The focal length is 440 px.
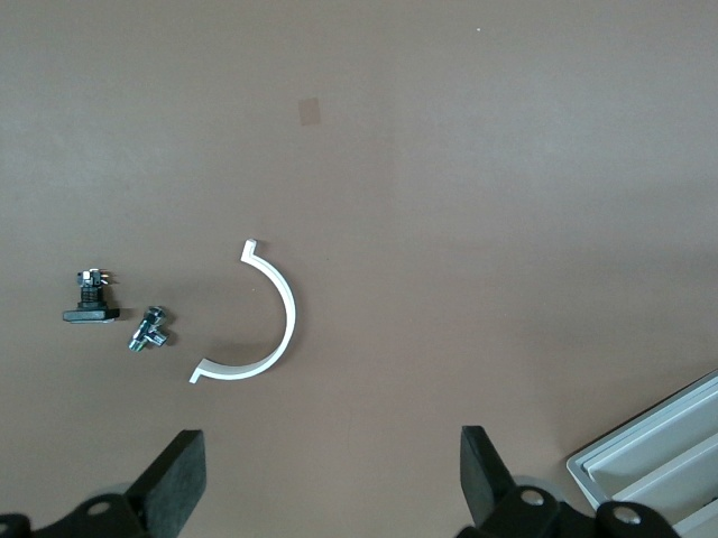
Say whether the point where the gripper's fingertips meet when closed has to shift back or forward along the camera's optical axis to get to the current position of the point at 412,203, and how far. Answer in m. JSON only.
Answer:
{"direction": "forward", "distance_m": 0.361}

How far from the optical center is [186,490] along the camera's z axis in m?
0.136

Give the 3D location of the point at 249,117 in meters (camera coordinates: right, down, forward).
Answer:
(-0.131, -0.182, 0.503)

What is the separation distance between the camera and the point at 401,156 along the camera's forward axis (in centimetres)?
51.5

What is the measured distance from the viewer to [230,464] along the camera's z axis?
58.0cm

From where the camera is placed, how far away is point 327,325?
549 mm

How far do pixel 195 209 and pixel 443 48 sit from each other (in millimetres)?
345

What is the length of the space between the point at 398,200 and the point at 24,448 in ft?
1.923

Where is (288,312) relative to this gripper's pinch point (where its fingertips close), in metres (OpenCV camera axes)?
(-0.080, -0.015, 0.373)

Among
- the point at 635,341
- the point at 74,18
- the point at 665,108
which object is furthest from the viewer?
the point at 635,341

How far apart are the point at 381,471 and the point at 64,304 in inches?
18.19

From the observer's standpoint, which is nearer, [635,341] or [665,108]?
[665,108]

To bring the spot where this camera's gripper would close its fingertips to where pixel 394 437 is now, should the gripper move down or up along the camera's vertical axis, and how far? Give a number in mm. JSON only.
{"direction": "down", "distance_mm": 157}

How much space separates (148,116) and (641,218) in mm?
605

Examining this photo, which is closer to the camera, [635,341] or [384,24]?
[384,24]

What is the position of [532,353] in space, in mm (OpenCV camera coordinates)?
(220, 104, 563)

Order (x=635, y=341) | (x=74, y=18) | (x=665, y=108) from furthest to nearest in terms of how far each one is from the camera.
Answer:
1. (x=635, y=341)
2. (x=665, y=108)
3. (x=74, y=18)

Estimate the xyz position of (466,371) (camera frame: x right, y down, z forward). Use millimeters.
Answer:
(135, 127, 565)

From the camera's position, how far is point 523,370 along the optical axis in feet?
1.859

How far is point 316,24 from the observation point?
0.487 m

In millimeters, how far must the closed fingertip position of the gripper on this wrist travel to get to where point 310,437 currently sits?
444

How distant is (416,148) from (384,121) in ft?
0.162

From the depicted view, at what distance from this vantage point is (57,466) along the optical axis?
0.574 m

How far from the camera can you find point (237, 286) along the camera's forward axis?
21.17 inches

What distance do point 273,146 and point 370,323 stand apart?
0.804 ft

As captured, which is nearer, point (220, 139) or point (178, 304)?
point (220, 139)

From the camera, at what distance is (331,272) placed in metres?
0.538
